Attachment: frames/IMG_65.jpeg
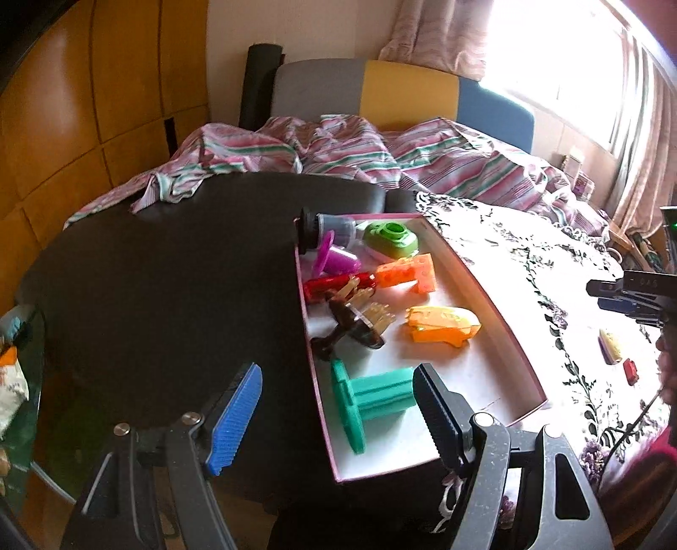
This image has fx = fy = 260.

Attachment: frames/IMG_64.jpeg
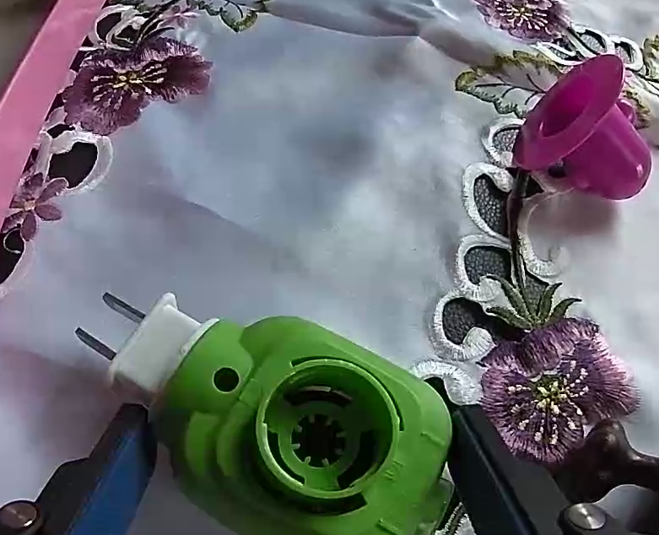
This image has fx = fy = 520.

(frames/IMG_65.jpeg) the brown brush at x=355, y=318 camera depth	19 centimetres
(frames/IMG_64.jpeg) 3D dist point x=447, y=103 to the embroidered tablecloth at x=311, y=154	6 centimetres
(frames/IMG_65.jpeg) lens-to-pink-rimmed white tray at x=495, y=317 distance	23 centimetres
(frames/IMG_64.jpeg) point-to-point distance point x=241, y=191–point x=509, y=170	10 centimetres
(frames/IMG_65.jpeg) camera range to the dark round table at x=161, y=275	30 centimetres
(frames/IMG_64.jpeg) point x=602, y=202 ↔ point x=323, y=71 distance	12 centimetres
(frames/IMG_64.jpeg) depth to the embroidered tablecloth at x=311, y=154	18 centimetres
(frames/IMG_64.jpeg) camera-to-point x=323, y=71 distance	20 centimetres
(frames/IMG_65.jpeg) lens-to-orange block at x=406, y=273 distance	27 centimetres
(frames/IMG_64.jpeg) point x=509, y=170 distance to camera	19 centimetres
